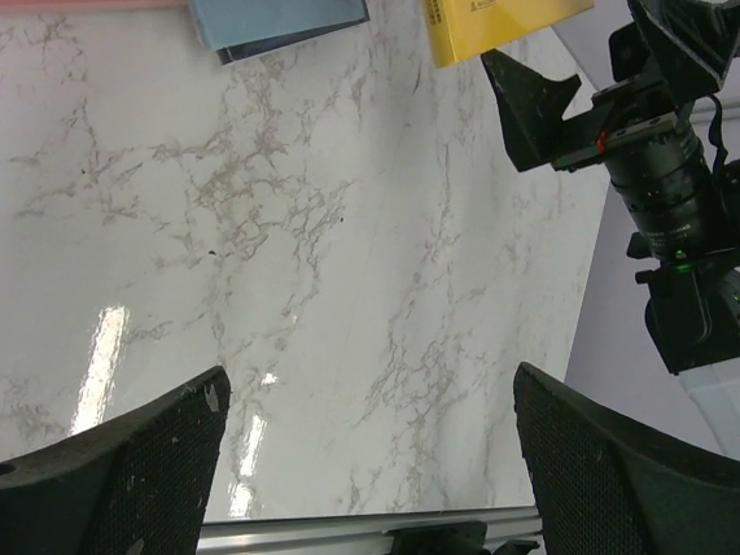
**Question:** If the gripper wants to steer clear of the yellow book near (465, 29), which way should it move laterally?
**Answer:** left

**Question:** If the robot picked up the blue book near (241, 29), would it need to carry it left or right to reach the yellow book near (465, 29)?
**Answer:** right

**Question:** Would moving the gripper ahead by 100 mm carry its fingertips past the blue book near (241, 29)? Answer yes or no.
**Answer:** no

